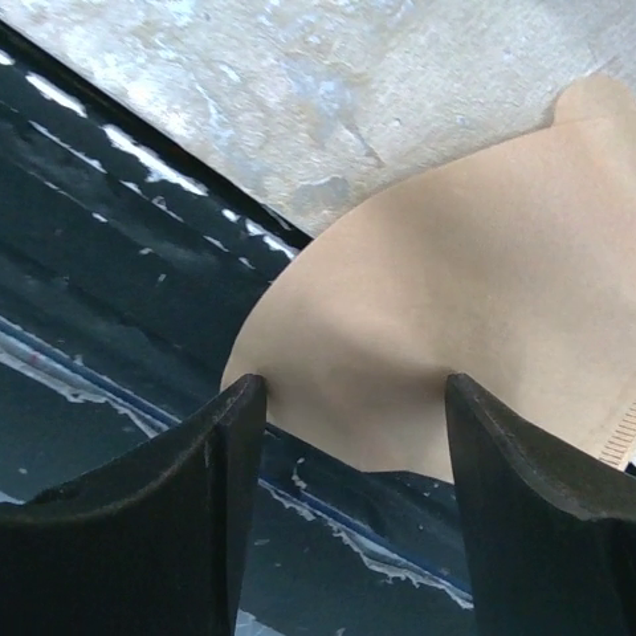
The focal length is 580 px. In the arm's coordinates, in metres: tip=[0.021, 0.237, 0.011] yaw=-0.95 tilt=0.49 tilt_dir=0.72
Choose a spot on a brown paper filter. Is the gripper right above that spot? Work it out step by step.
Brown paper filter: pixel (524, 272)
Where the gripper would land: (354, 386)
Error right in the picture ≈ 0.041 m
Error up in the picture ≈ 0.031 m
Picture right, in the arm's axes = (cos(yaw), sin(yaw)) = (cos(-0.95), sin(-0.95)) = (0.582, -0.813)
Picture up, in the arm's axes = (-sin(yaw), cos(yaw)) = (0.813, 0.582)
Move = error right × picture right + error up × picture up = 0.041 × (0.582, -0.813) + 0.031 × (0.813, 0.582) = (0.049, -0.015) m
Target = tip + move = (0.021, 0.237) + (0.049, -0.015) = (0.070, 0.222) m
Length of the move = √(0.049² + (-0.015)²) = 0.051 m
Lined up (within 0.02 m)? 0.051 ≥ 0.02, so no
